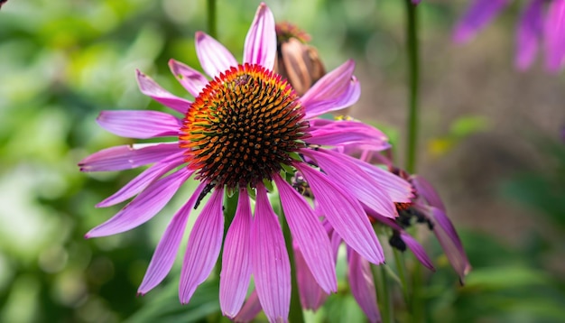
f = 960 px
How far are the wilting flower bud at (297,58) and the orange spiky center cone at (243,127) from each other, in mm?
51 mm
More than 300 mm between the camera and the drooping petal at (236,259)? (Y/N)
N
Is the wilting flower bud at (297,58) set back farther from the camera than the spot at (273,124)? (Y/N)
Y
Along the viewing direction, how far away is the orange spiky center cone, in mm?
278 mm
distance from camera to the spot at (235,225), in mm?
264 mm
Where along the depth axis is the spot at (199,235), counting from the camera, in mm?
264 mm
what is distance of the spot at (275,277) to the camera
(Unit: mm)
251 mm
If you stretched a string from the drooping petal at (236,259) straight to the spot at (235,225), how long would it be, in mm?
11 mm
